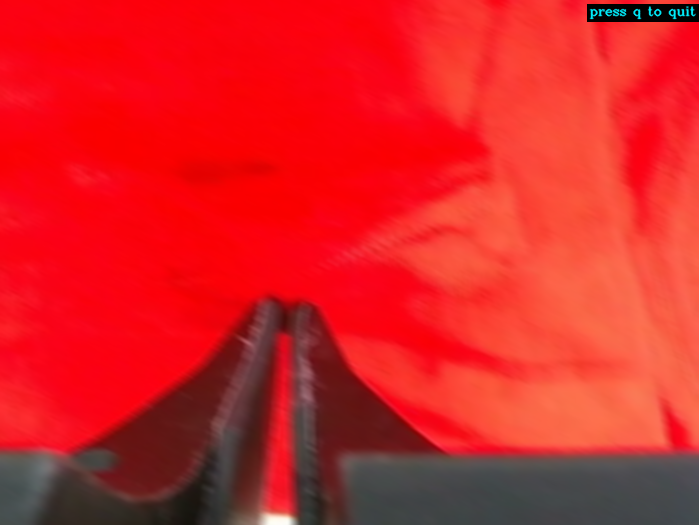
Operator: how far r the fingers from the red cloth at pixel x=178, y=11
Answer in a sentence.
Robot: The red cloth at pixel x=178, y=11 is 6.8 cm away.
